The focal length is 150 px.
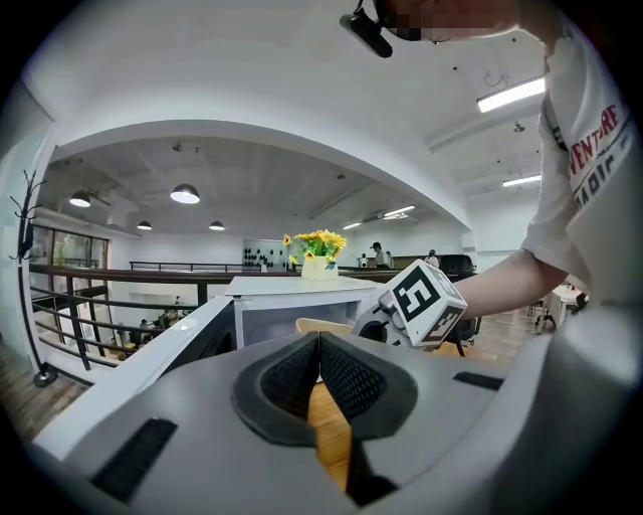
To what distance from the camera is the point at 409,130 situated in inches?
79.67

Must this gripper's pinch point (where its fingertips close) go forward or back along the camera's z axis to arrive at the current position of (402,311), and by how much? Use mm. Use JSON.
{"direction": "forward", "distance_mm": 55}

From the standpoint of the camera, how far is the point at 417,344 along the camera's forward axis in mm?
135

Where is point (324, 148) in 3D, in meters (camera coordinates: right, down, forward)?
(0.023, -1.114, 1.345)

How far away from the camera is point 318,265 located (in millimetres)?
466

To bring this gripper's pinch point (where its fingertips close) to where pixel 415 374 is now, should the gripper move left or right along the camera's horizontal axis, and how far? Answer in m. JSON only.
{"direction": "right", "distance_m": 0.032}

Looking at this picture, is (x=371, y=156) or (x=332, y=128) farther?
(x=371, y=156)

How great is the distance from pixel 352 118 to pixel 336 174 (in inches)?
68.38

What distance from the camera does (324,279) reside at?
47.6 centimetres

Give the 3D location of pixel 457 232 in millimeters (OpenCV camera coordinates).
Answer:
(3960, -732, 3526)

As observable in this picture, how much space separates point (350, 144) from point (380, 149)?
519mm

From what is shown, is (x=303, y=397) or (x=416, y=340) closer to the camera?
(x=303, y=397)

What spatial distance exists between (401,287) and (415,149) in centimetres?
311.9

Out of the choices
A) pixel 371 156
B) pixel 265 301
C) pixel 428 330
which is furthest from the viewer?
pixel 371 156

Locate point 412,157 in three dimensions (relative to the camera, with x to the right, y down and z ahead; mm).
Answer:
(1492, -1658, 2011)

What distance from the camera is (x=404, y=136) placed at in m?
1.945

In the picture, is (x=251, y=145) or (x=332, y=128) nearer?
(x=332, y=128)

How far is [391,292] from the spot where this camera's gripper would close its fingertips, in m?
0.116

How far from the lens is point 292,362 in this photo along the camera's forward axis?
7.6 cm

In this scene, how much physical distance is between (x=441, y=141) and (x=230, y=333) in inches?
153.41

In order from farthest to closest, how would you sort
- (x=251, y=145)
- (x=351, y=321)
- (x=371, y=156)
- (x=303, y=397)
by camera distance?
(x=251, y=145), (x=371, y=156), (x=351, y=321), (x=303, y=397)

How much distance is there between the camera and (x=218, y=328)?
15.3cm

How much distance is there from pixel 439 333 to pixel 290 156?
10.960 feet

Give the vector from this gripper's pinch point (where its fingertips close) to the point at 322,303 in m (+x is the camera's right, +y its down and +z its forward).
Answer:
(-0.007, 0.045, 0.212)

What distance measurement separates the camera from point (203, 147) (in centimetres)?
200.1

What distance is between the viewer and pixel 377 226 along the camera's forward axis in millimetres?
5255

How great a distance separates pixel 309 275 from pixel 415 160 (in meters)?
2.812
